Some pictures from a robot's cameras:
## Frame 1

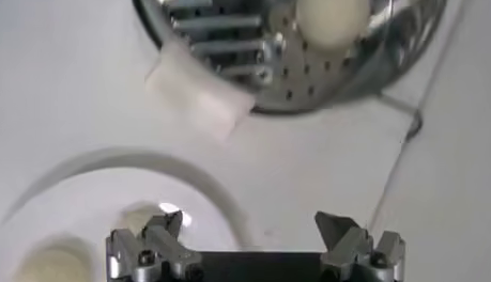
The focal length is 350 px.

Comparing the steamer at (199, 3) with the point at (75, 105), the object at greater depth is the point at (75, 105).
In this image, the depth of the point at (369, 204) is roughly 54 centimeters.
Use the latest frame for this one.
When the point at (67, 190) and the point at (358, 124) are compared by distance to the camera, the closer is the point at (67, 190).
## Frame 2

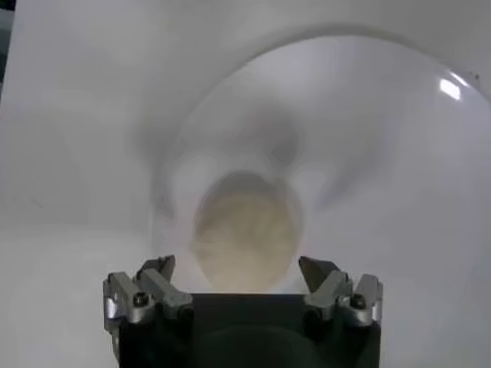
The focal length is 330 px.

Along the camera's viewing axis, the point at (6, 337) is 26 centimeters out.
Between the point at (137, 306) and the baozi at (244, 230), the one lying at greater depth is the baozi at (244, 230).
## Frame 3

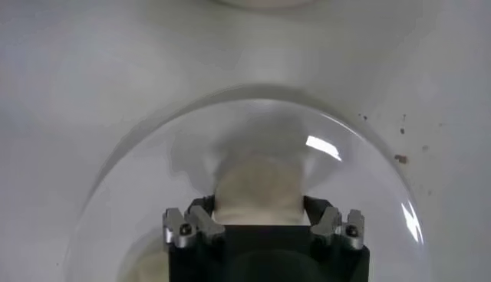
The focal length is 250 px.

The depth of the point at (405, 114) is 27 centimeters.
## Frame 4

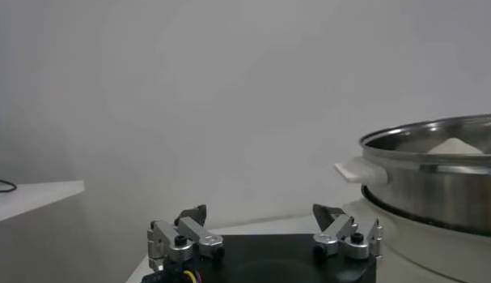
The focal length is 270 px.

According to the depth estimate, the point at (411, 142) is 44 centimeters from the camera.
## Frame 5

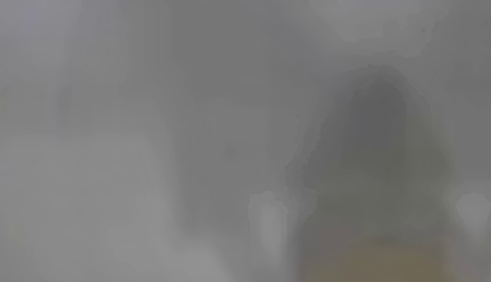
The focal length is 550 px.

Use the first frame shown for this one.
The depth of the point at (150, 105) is 45 centimeters.
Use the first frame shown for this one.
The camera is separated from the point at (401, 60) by 33 centimeters.
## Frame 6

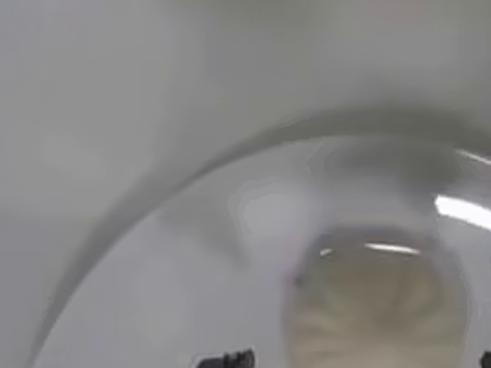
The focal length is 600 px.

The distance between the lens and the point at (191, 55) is 31 centimeters.
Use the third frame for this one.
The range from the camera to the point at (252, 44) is 26 centimeters.
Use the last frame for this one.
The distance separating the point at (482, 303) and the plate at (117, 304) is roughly 17 centimeters.
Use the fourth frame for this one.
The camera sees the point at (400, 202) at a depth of 29 centimeters.
